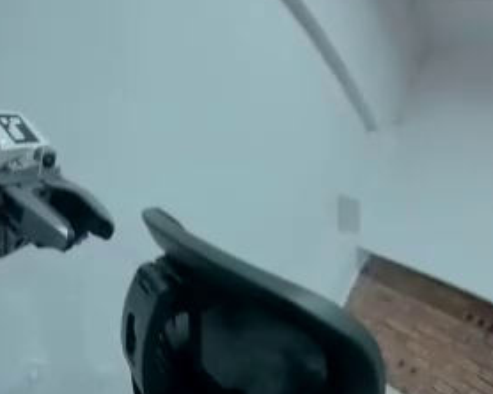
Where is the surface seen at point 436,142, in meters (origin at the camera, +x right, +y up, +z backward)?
(1.293, 0.432, -1.688)

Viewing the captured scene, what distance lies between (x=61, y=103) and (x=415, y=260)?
188.3cm

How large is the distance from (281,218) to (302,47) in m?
0.90

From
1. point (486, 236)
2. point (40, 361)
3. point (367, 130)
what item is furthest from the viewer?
point (367, 130)

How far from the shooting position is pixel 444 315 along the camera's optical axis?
1284 millimetres

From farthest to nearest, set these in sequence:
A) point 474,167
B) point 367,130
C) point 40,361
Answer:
point 367,130 → point 474,167 → point 40,361

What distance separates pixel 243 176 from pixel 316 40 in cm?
85.5

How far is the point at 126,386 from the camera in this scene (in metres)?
0.98

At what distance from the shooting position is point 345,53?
146.3 centimetres

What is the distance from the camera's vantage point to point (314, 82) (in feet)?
4.74

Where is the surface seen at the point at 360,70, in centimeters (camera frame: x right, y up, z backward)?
(67.4, 78.6, -157.0)

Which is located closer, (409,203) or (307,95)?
(307,95)

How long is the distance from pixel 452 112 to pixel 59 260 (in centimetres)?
243.6

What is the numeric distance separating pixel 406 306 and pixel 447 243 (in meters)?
0.46

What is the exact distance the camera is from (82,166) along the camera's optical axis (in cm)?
84.1

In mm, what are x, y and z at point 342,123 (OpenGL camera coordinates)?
(585, 466, -1647)

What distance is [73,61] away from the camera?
0.78 m

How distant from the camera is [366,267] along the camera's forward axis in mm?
1768

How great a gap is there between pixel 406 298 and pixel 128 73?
6.116ft

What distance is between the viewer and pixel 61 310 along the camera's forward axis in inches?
31.57

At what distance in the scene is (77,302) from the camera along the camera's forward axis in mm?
839

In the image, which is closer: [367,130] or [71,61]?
[71,61]

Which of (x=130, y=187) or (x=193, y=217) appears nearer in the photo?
(x=130, y=187)
